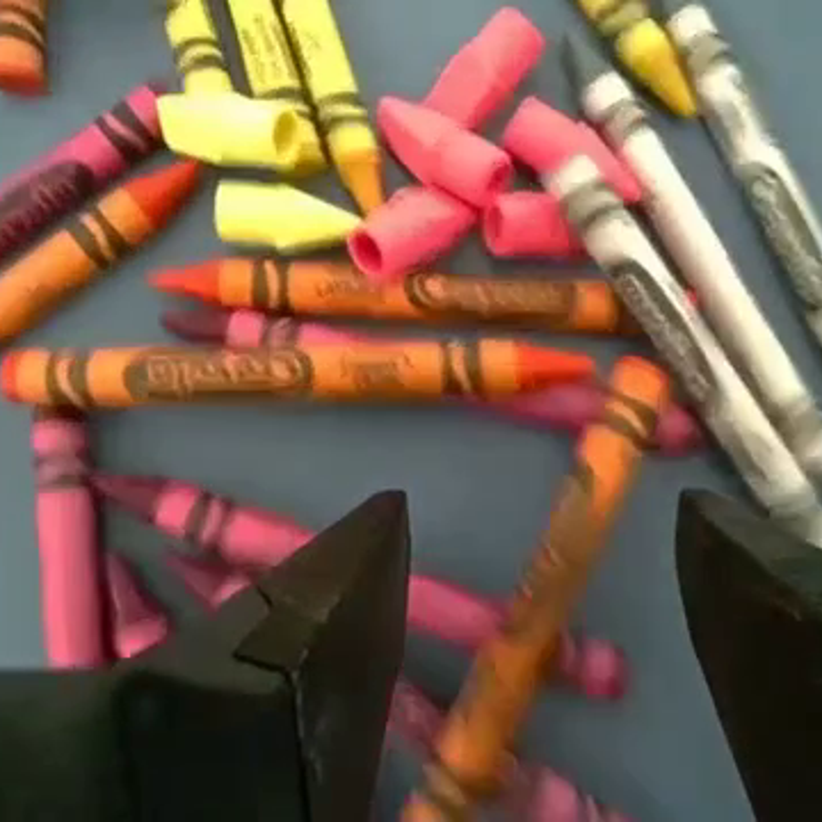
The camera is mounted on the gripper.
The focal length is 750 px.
[request] If the photo were rotated 180 degrees, which side of the yellow crayon @ (332,58) would the orange crayon @ (464,772) be on, left or right?
[reply] left
[request] Cutting away the image from the bottom up, is the yellow-orange crayon @ (160,375) gone before the orange crayon @ (464,772)?
[reply] no
[request] Which side of the yellow crayon @ (332,58), right or left as the camera sees it, would you poke so that it slides farther from the yellow-orange crayon @ (160,375)?
[reply] left
[request] Sweeping the gripper from the image's right edge toward its left edge, which object does it meet first, the yellow-orange crayon @ (160,375) or the orange crayon @ (464,772)?
[reply] the orange crayon
